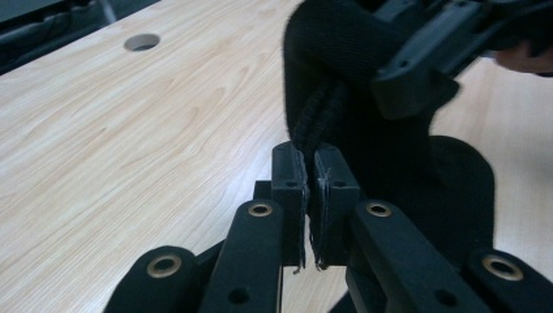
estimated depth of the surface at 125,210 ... 23 centimetres.
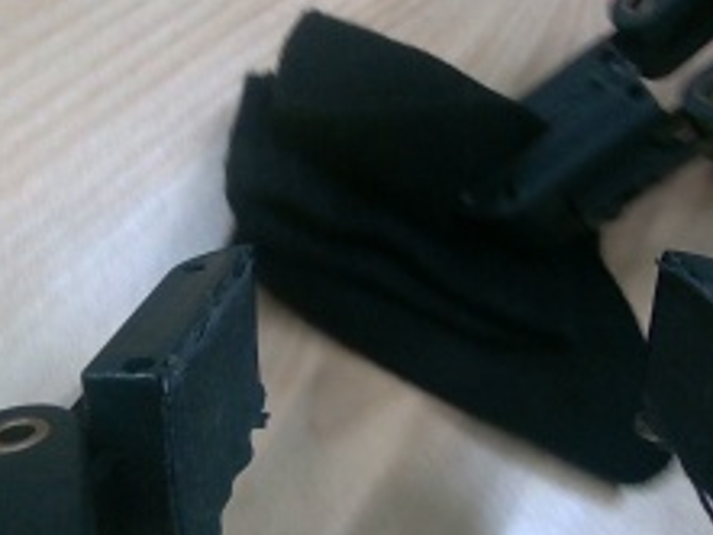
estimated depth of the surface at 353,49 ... 13 centimetres.
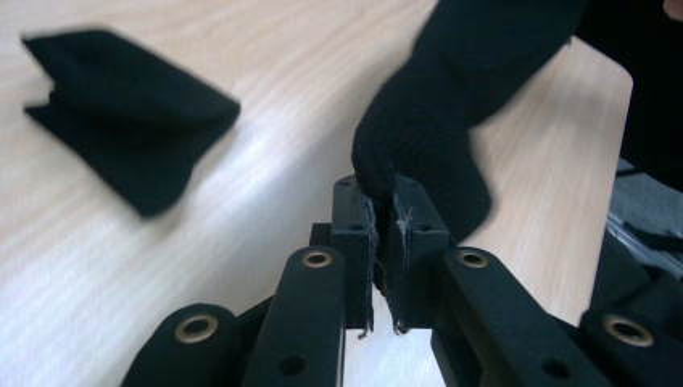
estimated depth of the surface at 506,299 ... 6 centimetres.
